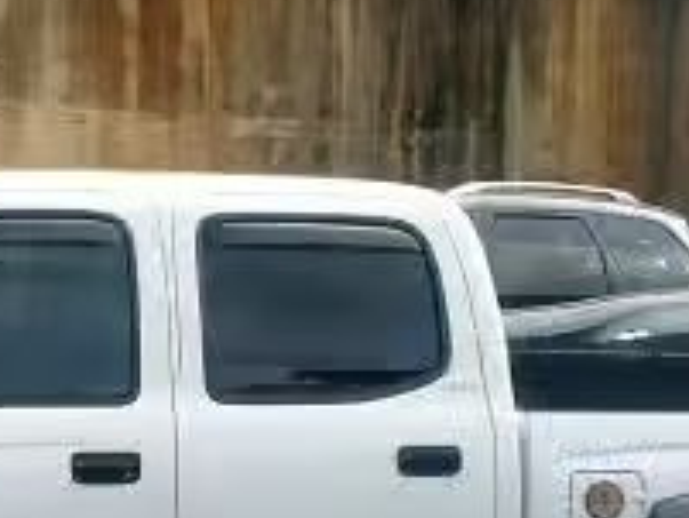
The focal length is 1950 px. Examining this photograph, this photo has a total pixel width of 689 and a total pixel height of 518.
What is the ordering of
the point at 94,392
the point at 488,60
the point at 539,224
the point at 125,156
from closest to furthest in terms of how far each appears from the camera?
the point at 94,392
the point at 539,224
the point at 125,156
the point at 488,60

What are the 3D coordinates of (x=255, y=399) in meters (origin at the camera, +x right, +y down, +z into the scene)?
(-0.22, 0.35, 4.88)

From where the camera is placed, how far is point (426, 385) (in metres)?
5.04

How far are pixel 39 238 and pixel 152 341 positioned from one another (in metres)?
0.39

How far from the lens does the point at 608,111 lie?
2392 centimetres

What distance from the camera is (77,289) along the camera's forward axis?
15.9 feet

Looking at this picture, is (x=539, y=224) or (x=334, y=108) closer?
(x=539, y=224)

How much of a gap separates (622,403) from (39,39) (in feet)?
44.8

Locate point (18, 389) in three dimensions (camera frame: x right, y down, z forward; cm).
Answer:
(-79, 31, 469)

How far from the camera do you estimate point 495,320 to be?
5.17m

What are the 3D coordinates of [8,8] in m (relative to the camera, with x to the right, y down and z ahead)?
(-3.12, -2.33, 18.09)

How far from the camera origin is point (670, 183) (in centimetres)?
2486

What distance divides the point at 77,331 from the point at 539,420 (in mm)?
1223

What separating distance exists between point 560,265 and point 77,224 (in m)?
6.61

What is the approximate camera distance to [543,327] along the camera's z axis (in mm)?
10756

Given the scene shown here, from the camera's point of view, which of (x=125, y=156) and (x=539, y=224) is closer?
(x=539, y=224)

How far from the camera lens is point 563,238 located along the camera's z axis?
11.3m

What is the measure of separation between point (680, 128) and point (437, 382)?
20.4m

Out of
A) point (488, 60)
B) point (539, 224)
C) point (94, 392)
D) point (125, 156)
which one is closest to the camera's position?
point (94, 392)

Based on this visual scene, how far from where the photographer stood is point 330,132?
20.8 metres

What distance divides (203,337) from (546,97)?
18.5 metres

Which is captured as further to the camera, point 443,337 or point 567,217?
point 567,217

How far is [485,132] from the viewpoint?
73.5 ft
